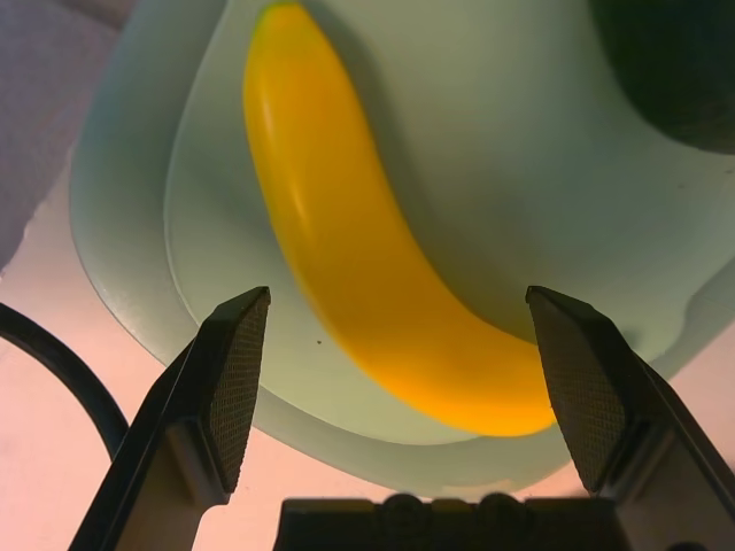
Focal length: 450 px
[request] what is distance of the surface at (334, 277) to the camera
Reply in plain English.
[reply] The distance between the lens and the surface at (334, 277) is 0.142 metres.
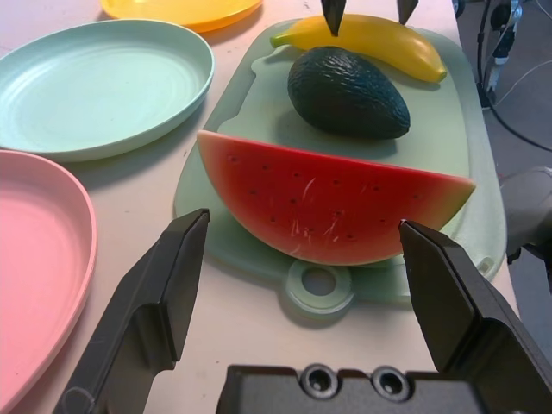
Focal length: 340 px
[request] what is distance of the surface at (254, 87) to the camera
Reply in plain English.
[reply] The distance between the lens and the surface at (254, 87) is 0.310 metres.
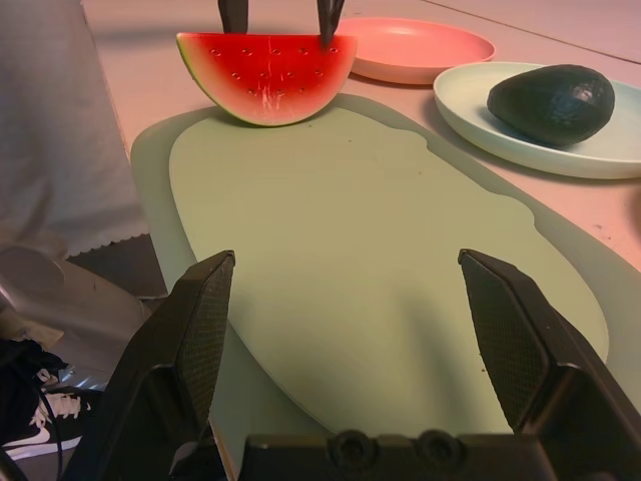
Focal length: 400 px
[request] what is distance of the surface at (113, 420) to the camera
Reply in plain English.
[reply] The distance between the lens and the surface at (113, 420) is 0.067 metres.
